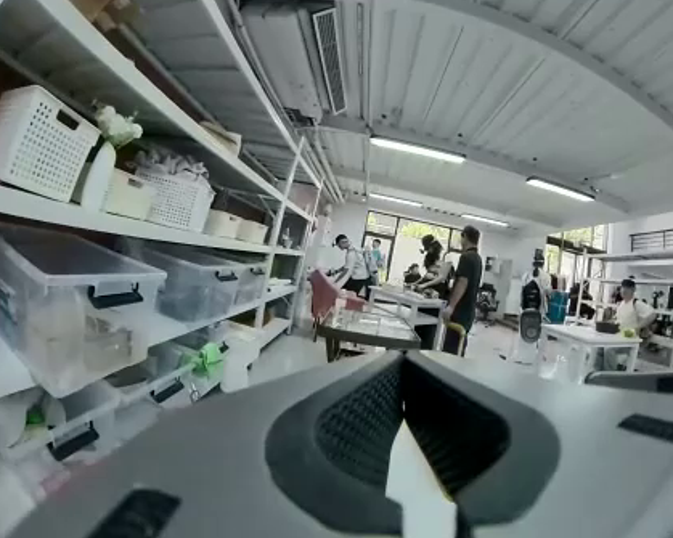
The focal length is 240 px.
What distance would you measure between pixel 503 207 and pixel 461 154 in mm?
2686

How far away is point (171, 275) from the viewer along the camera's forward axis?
1.077m

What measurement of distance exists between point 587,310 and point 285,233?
5.925m

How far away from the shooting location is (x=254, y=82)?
1.064 meters

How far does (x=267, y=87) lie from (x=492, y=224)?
199.85 inches

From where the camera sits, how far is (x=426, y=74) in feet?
5.561

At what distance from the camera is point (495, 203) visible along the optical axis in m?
4.187

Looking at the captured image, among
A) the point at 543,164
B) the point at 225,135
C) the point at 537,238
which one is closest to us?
the point at 225,135

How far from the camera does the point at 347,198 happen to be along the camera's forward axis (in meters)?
5.449

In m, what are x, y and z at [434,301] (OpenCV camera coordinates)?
(1.004, 0.357, 2.389)

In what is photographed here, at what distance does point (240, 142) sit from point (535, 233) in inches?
231.77

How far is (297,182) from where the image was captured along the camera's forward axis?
296.6cm

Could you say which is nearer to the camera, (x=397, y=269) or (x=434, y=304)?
(x=434, y=304)

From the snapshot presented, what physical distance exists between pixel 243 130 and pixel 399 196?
376.5 cm

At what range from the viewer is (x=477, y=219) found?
4.618 m

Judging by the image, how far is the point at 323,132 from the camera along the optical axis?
3.374 metres

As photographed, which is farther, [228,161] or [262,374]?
[262,374]

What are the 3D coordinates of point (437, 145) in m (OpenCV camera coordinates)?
(1.278, -1.618, 2.700)

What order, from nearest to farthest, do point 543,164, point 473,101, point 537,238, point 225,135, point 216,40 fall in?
1. point 216,40
2. point 225,135
3. point 473,101
4. point 543,164
5. point 537,238

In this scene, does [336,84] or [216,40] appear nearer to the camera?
[216,40]

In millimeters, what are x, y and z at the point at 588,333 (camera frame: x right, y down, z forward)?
(2126, 668, 1401)

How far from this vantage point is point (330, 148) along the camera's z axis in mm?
3918

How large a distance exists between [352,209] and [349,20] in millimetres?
4148
